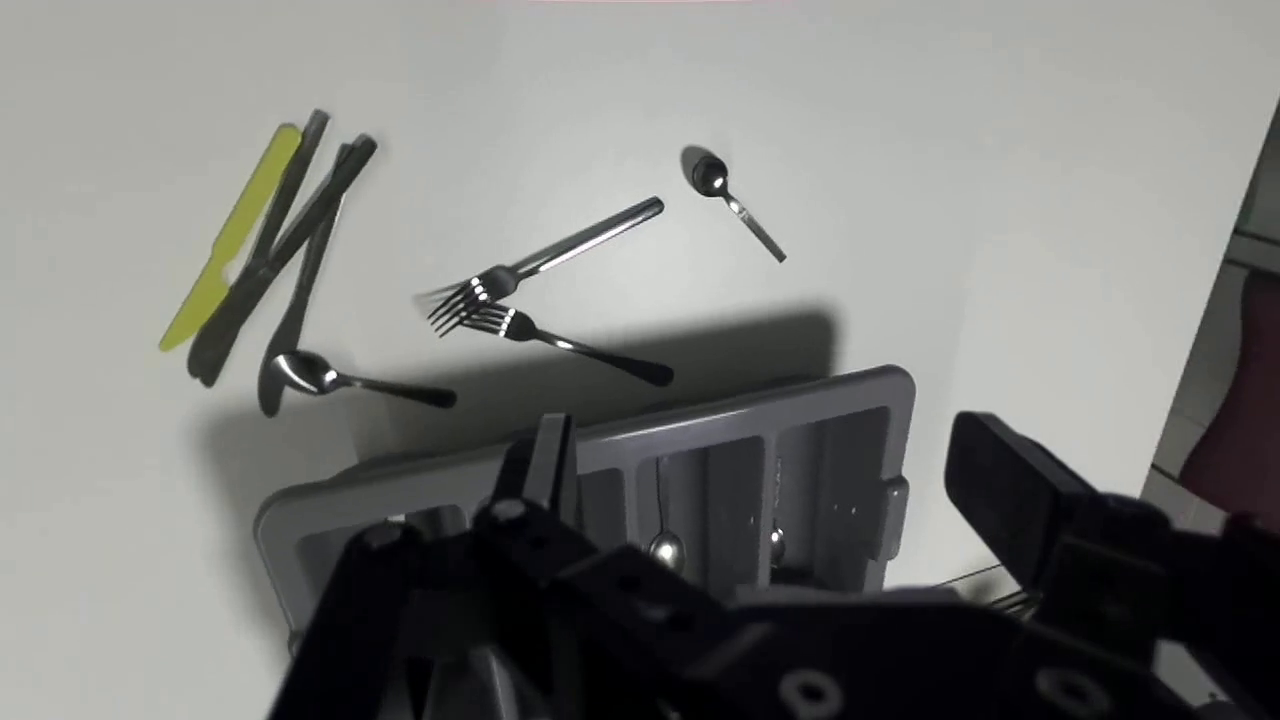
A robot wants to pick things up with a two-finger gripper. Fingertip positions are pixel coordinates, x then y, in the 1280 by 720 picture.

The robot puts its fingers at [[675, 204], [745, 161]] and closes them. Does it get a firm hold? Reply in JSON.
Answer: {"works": true}

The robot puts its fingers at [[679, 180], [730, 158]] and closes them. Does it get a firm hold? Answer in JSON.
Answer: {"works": true}

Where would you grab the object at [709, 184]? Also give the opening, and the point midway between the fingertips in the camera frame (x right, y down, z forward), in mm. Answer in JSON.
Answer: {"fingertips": [[679, 188], [733, 162]], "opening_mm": 49, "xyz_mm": [62, -147, 549]}

